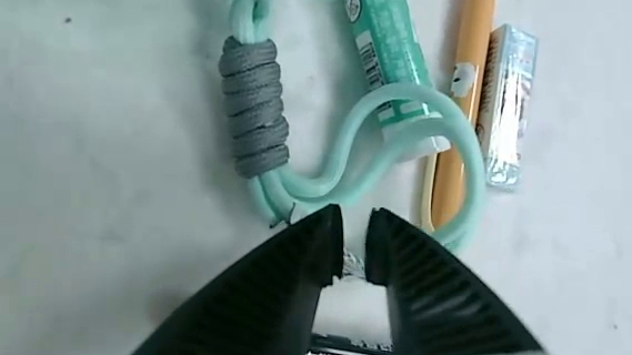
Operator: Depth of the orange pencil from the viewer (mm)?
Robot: 175
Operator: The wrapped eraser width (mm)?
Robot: 16
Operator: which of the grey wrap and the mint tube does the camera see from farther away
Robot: mint tube
